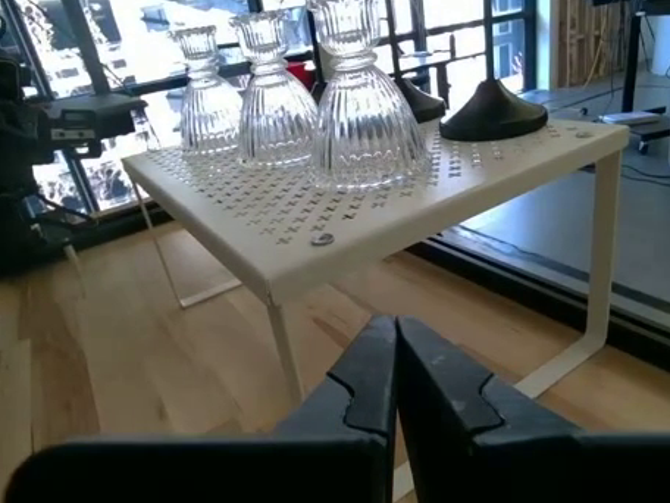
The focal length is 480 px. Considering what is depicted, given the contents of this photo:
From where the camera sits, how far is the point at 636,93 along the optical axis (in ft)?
11.740

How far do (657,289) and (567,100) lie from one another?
343.9 cm

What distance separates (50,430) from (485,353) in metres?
0.330

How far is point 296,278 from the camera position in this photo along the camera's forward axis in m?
0.179

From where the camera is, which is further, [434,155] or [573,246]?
[573,246]

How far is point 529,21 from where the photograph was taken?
16.038 feet

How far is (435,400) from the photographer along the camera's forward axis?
70 millimetres

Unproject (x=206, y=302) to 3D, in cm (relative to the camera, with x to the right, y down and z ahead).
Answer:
(-13.1, 5.2, 49.3)

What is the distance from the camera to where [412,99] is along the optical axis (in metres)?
0.363

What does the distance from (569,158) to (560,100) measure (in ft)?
16.543

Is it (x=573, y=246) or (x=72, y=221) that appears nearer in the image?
(x=72, y=221)

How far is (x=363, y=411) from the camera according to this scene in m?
0.062

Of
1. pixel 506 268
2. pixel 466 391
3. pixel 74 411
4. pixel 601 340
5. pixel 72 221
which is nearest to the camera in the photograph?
pixel 466 391

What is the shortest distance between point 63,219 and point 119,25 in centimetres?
303.8

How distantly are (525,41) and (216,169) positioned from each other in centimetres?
552.5

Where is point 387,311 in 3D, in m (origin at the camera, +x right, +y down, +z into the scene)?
(0.046, 0.053, 0.419)

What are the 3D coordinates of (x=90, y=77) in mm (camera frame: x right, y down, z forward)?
(-715, -509, 1411)

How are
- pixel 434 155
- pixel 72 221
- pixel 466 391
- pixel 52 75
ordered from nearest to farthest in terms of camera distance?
pixel 466 391 → pixel 434 155 → pixel 72 221 → pixel 52 75

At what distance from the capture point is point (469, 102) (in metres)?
0.303

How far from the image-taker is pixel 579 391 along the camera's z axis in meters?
0.307

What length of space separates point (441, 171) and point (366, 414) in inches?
7.97

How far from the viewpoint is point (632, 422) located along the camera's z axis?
0.277 meters
